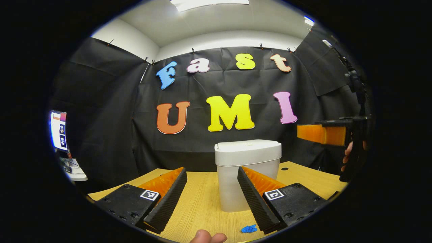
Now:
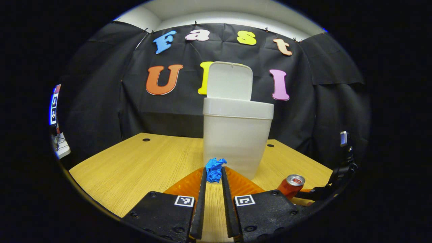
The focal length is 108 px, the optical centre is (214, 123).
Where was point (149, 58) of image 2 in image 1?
[155, 94]
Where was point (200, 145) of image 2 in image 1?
[216, 180]
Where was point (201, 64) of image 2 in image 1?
[207, 100]
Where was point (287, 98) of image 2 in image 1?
[294, 119]
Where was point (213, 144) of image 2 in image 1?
[228, 190]
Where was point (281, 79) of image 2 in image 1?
[287, 100]
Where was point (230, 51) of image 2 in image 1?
[232, 81]
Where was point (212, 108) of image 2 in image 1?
[223, 160]
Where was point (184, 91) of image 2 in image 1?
[195, 130]
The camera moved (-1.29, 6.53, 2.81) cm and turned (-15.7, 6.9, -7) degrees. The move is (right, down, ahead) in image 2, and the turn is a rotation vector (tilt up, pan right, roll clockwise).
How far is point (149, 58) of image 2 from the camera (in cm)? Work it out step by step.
In image 1: (155, 94)
Lens distortion: too large to triangulate
Estimated depth ≈ 62.6 cm
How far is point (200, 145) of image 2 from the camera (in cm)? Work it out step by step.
In image 1: (216, 180)
Lens distortion: too large to triangulate
Estimated depth ≈ 58.5 cm
